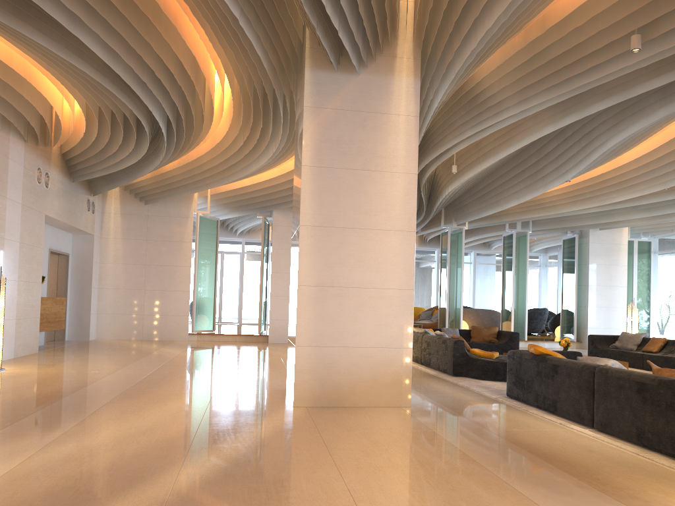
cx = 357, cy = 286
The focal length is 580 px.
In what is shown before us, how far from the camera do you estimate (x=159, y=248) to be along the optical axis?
50.1 ft

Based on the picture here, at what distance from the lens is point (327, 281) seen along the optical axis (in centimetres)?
609

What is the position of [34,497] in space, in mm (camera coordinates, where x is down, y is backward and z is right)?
(1108, -3077, -1701)

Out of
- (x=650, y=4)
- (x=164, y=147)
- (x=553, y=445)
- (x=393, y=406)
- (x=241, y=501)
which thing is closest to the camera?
(x=241, y=501)

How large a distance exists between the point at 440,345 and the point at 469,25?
17.9ft

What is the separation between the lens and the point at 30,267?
10407mm

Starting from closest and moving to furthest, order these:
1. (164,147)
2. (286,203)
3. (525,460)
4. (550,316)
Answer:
(525,460) → (164,147) → (286,203) → (550,316)

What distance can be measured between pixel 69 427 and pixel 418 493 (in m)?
3.02

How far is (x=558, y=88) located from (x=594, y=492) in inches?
186

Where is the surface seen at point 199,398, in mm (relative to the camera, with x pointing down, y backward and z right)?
(1214, -6321, -1712)

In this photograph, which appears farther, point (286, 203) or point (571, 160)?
point (286, 203)

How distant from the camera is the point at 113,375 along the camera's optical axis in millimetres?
7975

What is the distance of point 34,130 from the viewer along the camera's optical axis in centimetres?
1035

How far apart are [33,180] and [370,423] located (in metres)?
8.41

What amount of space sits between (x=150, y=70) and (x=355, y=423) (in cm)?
486

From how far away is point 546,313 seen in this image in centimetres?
2064

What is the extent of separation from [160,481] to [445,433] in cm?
247

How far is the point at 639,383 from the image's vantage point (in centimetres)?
464

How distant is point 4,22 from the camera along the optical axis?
17.3 ft

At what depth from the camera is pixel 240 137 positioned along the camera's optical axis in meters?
10.1

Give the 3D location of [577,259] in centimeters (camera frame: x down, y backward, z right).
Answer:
(-80, -1739, 654)

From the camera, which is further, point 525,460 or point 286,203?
point 286,203

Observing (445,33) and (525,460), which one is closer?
(525,460)
